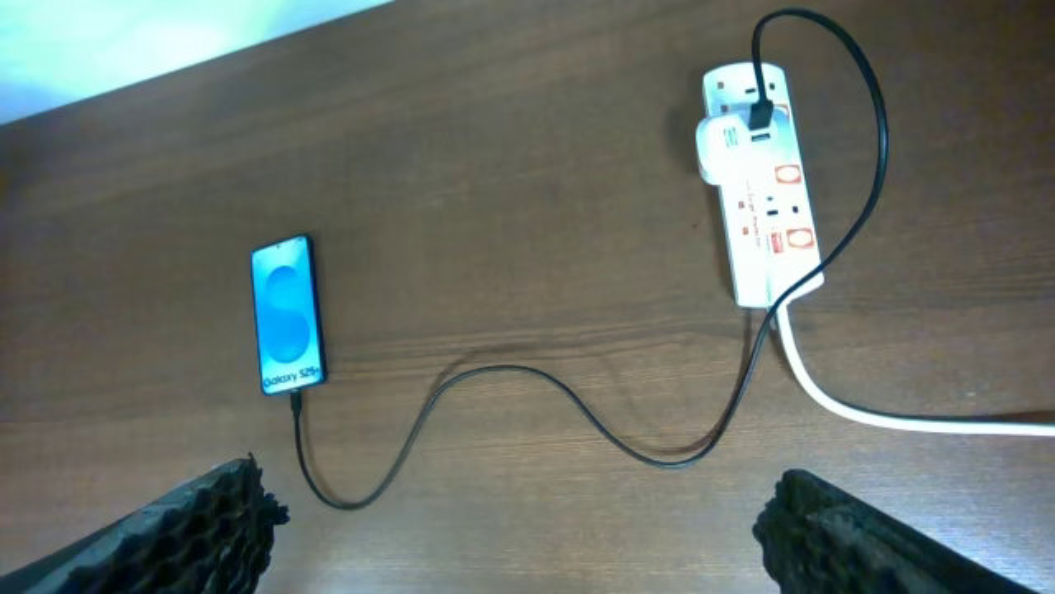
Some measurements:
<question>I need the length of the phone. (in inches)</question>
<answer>6.2 in.</answer>
